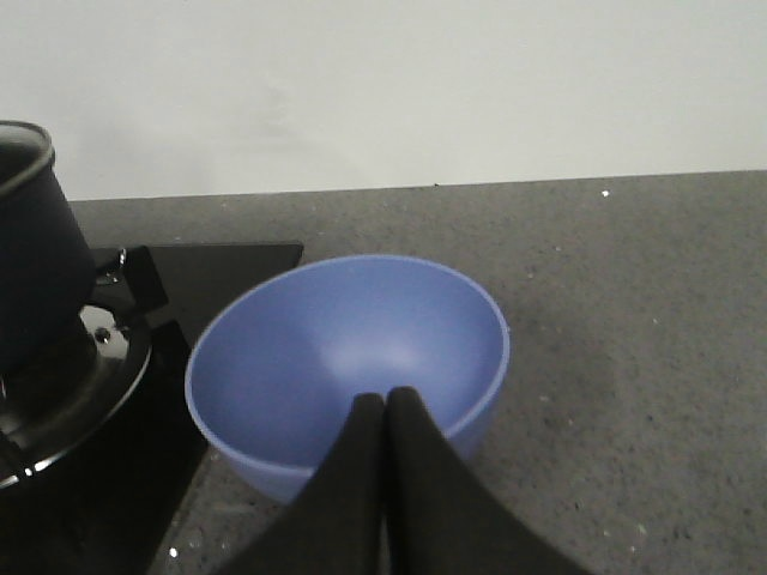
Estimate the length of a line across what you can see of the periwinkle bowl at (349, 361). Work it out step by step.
True span ≈ 14.2 cm
Opposite edges: (189, 409), (509, 332)
Span in the image = √((509 − 189)² + (409 − 332)²) = 329 px
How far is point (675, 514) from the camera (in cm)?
26.3
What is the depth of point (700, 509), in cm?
26.3
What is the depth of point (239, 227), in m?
0.53
